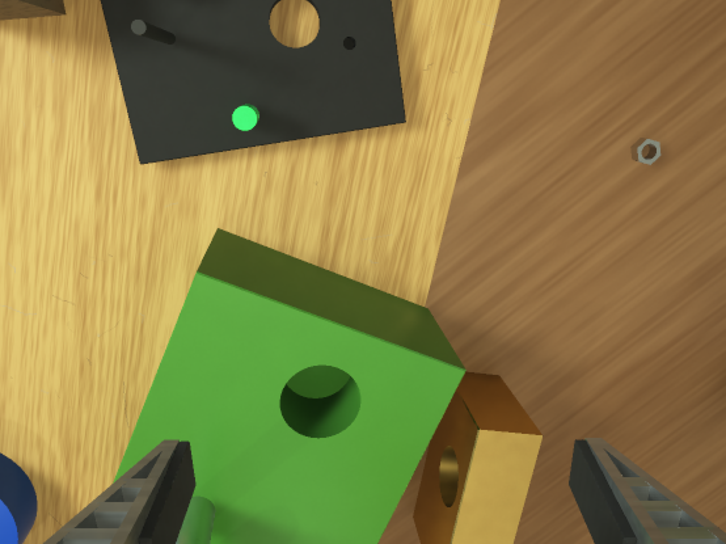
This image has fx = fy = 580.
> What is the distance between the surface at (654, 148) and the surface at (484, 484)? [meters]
0.15 meters
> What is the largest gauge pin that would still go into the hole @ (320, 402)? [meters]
0.03 meters
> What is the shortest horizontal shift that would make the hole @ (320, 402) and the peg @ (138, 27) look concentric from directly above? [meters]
0.13 meters
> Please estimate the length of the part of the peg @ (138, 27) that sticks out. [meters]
0.04 meters
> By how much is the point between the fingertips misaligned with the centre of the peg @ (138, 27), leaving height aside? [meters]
0.10 meters
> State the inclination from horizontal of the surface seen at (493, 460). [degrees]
0°
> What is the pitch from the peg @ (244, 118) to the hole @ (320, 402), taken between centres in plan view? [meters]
0.09 meters
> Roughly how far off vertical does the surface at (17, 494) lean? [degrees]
0°
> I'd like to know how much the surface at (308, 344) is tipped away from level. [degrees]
0°
